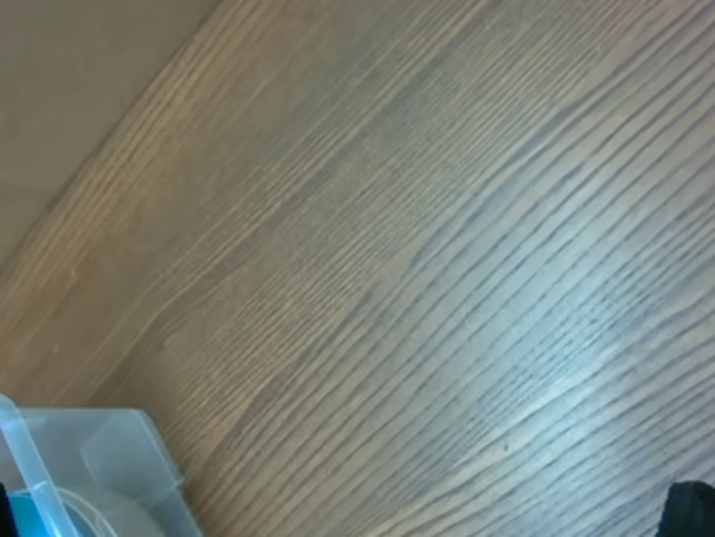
Give me the range from the camera to pixel (565,431). Use cm. Just the number. 39.3
I need to know: is pixel (204,74) nearer the camera than pixel (562,170) is? Return a boolean. False
Would you say pixel (87,529) or pixel (84,363) is farther from the camera? pixel (84,363)
I'd like the distance from the camera to pixel (466,59). Use cm. Just the number. 43.4
